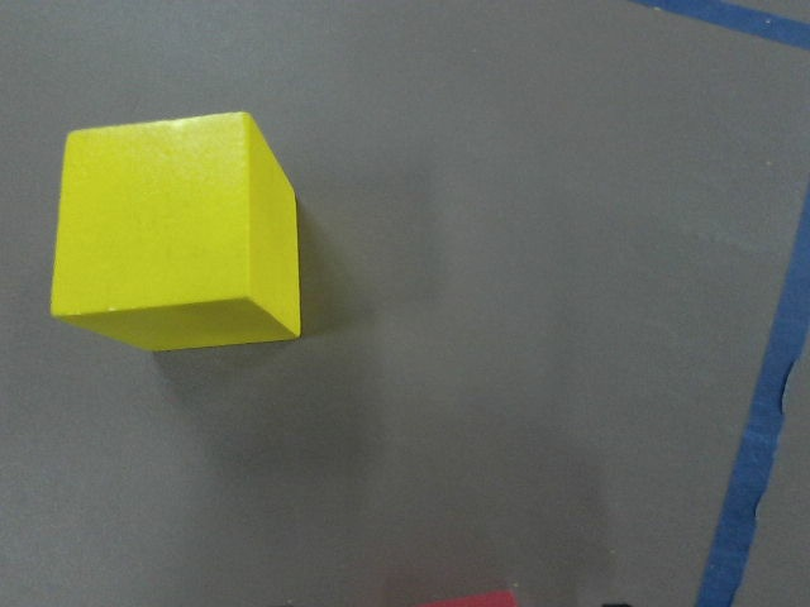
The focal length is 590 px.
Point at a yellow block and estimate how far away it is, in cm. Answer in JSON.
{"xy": [179, 233], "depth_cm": 14.2}
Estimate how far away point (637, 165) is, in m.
0.193
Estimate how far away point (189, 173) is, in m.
0.145
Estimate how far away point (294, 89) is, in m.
0.211
